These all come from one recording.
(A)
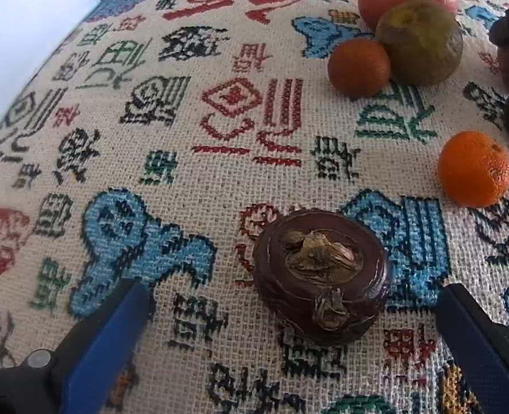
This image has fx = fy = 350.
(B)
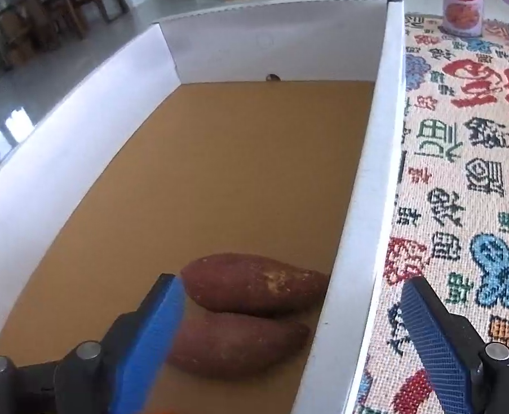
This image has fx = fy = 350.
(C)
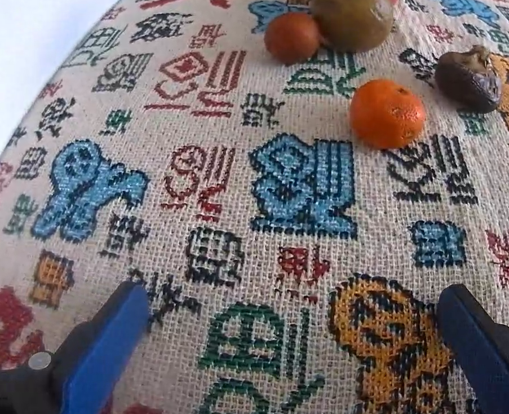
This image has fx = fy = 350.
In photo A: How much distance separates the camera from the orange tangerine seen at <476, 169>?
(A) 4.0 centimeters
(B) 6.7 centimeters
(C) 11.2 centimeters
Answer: C
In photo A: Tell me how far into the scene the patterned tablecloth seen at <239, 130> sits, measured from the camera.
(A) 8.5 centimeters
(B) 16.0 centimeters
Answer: B
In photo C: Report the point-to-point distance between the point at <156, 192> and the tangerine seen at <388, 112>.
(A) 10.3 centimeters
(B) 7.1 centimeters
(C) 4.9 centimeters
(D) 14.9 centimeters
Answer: A
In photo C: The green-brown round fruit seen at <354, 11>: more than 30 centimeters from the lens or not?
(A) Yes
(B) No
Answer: B
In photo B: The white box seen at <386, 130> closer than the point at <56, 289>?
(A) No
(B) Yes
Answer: B
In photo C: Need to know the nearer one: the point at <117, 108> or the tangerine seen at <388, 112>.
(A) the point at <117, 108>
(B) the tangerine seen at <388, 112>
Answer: B
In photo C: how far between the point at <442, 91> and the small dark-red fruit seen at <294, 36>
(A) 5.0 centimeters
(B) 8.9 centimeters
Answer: B
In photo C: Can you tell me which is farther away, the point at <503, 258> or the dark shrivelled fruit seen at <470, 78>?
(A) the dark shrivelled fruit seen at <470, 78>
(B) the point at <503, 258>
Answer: A
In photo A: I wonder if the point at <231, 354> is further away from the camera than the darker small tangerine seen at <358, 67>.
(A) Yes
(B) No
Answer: B
